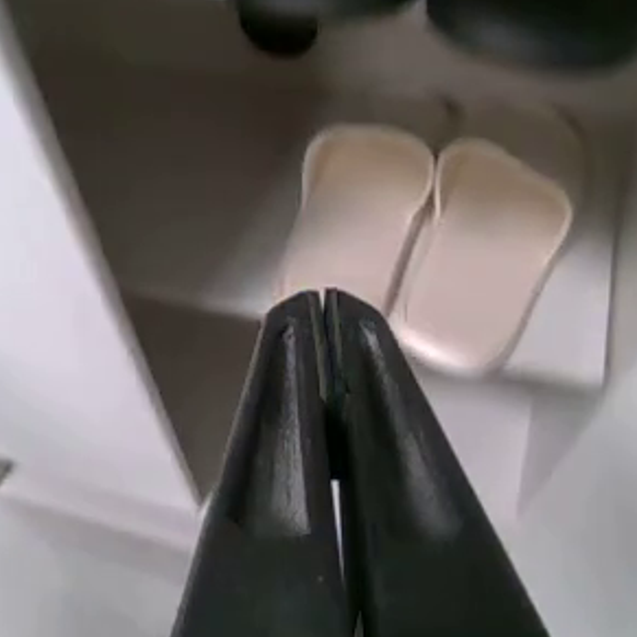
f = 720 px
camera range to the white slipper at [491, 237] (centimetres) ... 49.8
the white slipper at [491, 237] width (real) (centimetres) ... 8.8
